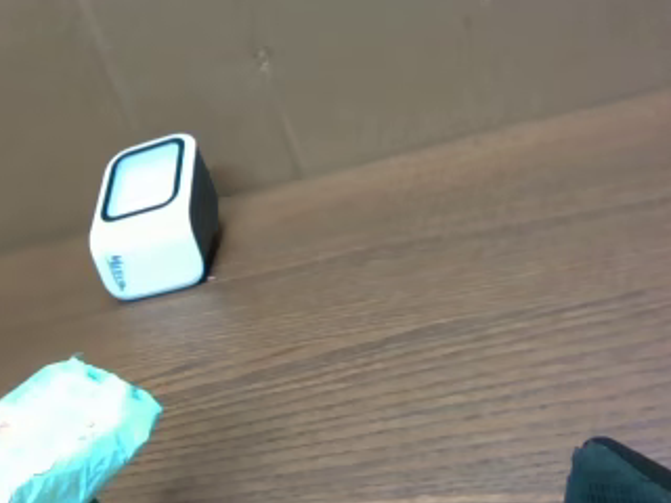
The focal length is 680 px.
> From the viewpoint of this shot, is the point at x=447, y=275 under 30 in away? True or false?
True.
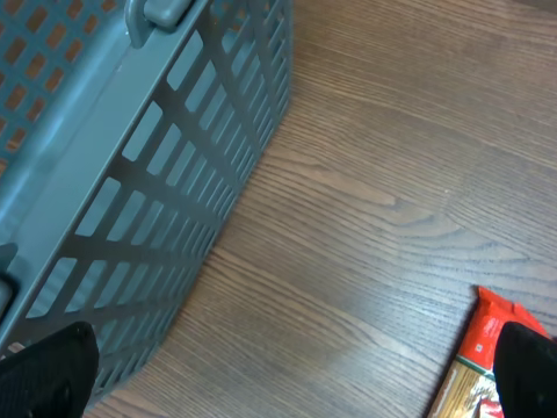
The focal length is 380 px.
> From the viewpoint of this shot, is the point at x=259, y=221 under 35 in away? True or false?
True.
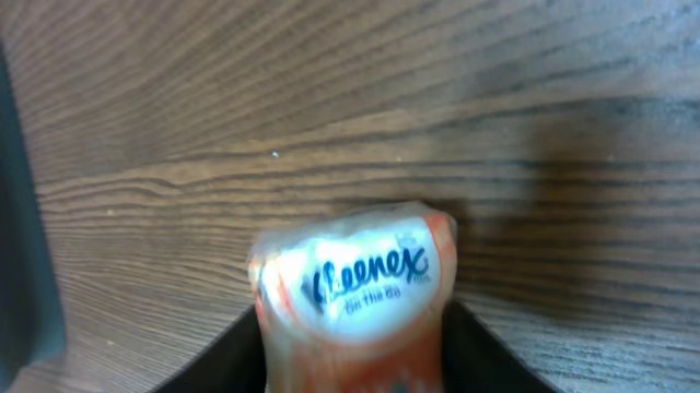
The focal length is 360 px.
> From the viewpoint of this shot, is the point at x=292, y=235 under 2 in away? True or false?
False.
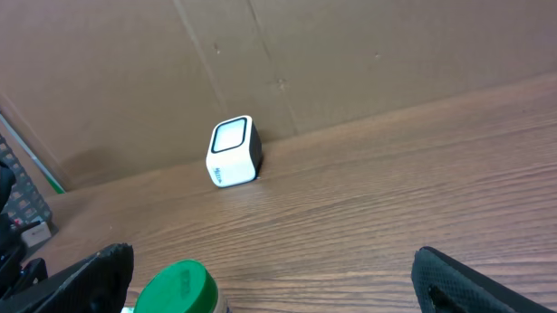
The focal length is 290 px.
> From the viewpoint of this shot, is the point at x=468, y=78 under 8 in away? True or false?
False.
